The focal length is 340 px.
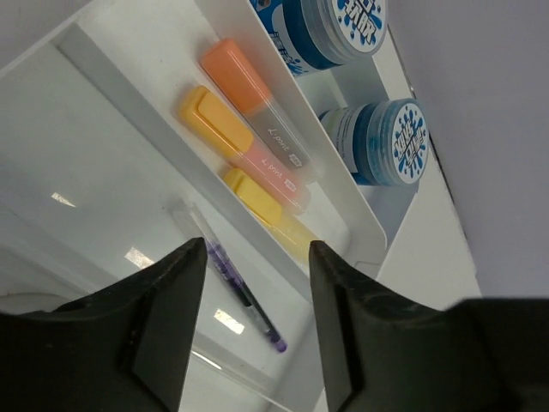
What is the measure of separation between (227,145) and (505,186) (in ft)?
1.529

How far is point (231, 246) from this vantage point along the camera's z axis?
0.735 feet

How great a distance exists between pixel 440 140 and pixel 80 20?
47.5 cm

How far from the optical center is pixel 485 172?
1.585ft

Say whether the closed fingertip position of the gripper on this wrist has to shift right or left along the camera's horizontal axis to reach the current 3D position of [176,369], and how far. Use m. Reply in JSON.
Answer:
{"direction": "left", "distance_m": 0.024}

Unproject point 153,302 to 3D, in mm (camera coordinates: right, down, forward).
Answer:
(-30, 24, 87)

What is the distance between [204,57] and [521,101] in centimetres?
37.4

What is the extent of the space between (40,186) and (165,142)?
2.41 inches

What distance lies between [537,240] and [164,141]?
61.2 centimetres

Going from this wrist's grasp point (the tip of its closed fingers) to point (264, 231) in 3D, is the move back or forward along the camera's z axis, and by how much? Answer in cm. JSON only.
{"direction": "forward", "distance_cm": 6.1}

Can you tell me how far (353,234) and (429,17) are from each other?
0.810 feet

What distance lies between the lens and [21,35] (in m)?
0.135

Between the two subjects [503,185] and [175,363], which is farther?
[503,185]

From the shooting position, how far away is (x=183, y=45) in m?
0.187

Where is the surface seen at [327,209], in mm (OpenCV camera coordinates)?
(51, 0, 292)

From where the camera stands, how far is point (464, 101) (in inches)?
16.23

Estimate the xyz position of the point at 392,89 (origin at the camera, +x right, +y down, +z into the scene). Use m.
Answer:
(0.136, -0.130, 0.365)

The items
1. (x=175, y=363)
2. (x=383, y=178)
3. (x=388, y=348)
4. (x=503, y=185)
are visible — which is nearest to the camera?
(x=388, y=348)

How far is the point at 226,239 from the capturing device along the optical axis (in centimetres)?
22.0

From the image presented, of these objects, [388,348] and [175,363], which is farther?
[175,363]

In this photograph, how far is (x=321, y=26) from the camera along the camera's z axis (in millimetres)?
182

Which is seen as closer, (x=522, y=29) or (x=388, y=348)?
(x=388, y=348)

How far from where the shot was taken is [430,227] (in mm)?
462

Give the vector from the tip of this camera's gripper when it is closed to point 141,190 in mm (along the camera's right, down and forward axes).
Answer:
(-62, -27, 31)

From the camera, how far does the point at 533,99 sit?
36.8cm

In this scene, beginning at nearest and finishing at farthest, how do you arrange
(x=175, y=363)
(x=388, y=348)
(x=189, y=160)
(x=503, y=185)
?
(x=388, y=348) < (x=175, y=363) < (x=189, y=160) < (x=503, y=185)

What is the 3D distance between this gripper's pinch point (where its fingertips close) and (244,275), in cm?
9.0
